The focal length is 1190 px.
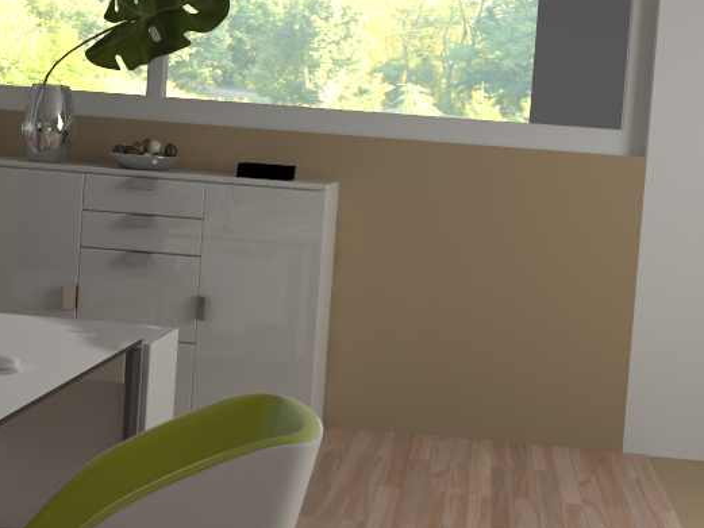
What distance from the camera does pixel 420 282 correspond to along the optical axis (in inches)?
207

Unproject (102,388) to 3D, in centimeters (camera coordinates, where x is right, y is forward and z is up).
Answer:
(-72, 350, -35)

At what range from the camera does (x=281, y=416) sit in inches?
90.0

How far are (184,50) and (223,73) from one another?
0.21 metres

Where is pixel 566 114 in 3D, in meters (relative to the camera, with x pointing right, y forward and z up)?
(0.95, 5.21, 0.67)

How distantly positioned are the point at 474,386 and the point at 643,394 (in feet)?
2.43

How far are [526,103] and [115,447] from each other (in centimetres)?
332

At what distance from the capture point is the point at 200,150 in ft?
17.4

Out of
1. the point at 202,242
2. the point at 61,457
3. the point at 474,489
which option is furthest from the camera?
the point at 202,242

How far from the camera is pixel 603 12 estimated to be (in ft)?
16.9

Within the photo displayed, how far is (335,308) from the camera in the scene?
5312 mm

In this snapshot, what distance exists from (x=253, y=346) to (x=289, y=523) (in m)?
2.91

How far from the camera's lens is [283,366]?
16.3 ft

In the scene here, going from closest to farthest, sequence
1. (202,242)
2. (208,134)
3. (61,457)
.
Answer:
1. (61,457)
2. (202,242)
3. (208,134)

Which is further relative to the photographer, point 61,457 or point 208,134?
point 208,134

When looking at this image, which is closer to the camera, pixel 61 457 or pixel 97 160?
pixel 61 457

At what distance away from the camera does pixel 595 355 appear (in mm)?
5200

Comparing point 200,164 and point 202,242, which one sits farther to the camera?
point 200,164

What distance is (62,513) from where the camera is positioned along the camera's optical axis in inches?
90.9

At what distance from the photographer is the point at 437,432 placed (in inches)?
209

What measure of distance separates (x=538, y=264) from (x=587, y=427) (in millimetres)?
754

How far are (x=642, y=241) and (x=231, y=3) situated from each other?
6.93 feet

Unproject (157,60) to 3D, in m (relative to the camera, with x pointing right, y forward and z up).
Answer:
(-0.87, 5.38, 0.92)
